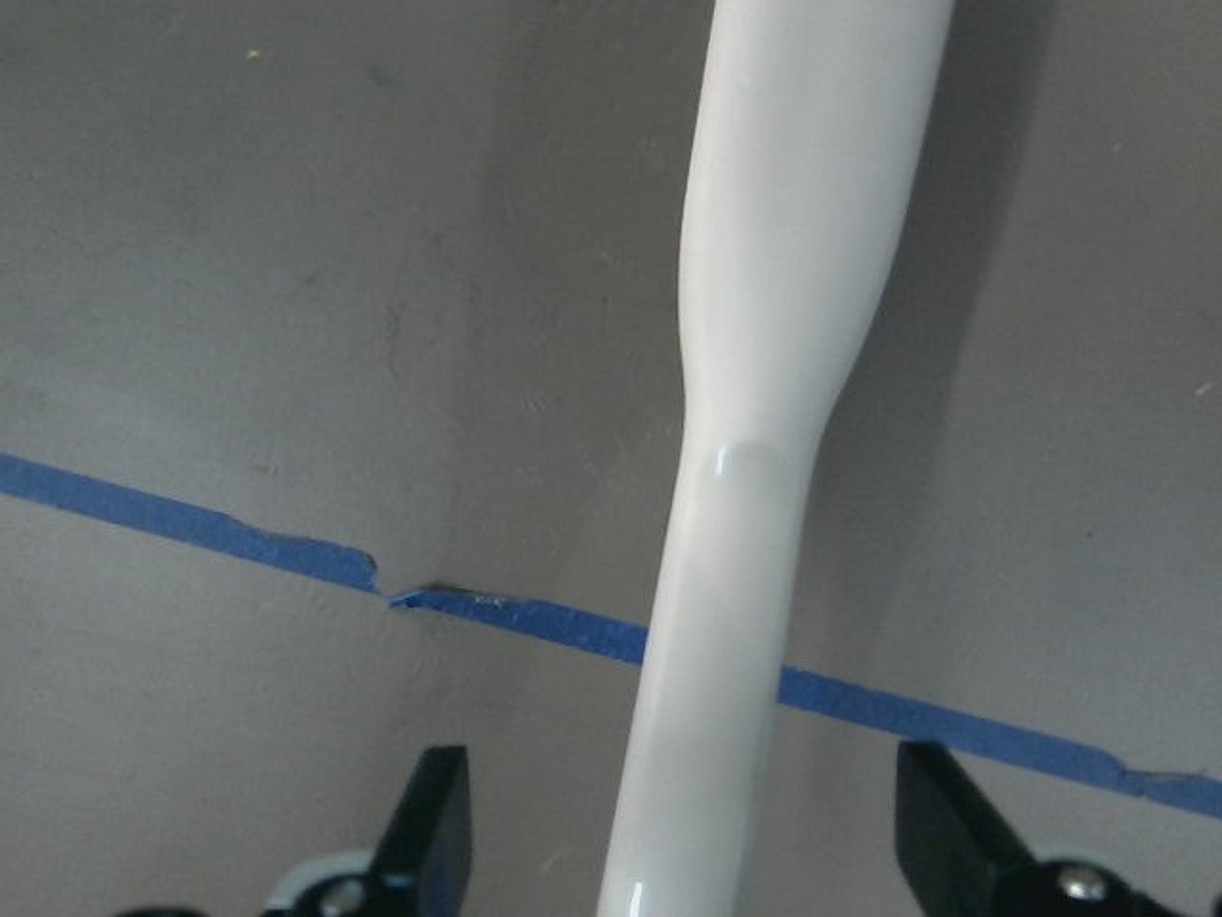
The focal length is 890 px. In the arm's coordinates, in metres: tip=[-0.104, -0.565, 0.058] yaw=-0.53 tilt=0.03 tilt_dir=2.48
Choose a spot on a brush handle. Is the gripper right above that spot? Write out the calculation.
Brush handle: pixel (816, 94)
Spot straight below the gripper: (680, 780)
Offset right in the image: about 0.024 m
Offset up in the image: about 0.118 m
Image right, in the arm's axes = (cos(yaw), sin(yaw)) = (cos(-0.53), sin(-0.53)) = (0.863, -0.506)
Image up, in the arm's axes = (-sin(yaw), cos(yaw)) = (0.506, 0.863)
Move = offset right * image right + offset up * image up = 0.024 * (0.863, -0.506) + 0.118 * (0.506, 0.863) = (0.080, 0.090) m
Target = tip + move = (-0.104, -0.565) + (0.080, 0.090) = (-0.024, -0.475) m
Distance to move = sqrt(0.080^2 + 0.090^2) = 0.120 m
Lined up (within 0.02 m)? 0.120 >= 0.02, so no
